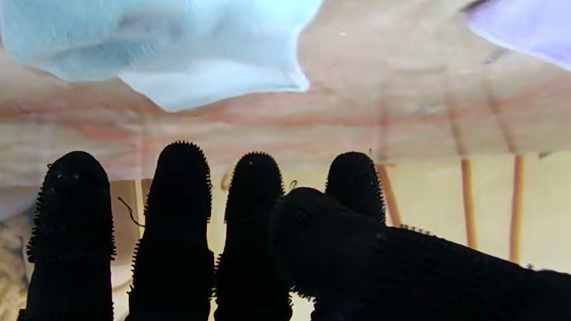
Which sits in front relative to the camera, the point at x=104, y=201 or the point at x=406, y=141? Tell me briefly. The point at x=104, y=201, it seems.
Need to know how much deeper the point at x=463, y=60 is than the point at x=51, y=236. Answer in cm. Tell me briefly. 8.3 centimeters farther.
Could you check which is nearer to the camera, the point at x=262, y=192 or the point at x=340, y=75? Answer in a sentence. The point at x=262, y=192 is in front.
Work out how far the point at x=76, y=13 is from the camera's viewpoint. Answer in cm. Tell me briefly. Looks like 9.7 centimeters.
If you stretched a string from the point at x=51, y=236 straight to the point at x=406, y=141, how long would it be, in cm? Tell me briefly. Best guess: 27.8 centimeters.
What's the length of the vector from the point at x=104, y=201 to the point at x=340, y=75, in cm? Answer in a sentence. I'd say 11.2 centimeters.
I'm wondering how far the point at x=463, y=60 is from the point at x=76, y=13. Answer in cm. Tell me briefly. Roughly 14.4 centimeters.
